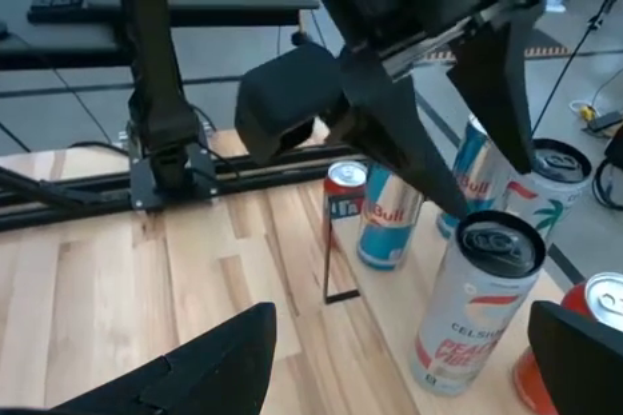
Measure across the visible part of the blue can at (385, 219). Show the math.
Physical size ≈ 4.8 cm
Edge pixels: (361, 212), (412, 227)
Size in the image = √((412 - 361)² + (227 - 212)²) = 53 px
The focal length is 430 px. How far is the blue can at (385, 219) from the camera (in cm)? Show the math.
Distance from the camera = focal length · physical size / size in the image = 430 · 4.8 / 53 = 38.9 cm
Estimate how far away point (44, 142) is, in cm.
198.2
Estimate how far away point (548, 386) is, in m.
0.098
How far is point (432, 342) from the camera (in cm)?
30.8
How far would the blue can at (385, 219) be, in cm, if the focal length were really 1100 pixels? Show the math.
Distance from the camera = focal length · physical size / size in the image = 1100 · 4.8 / 53 = 99.6 cm
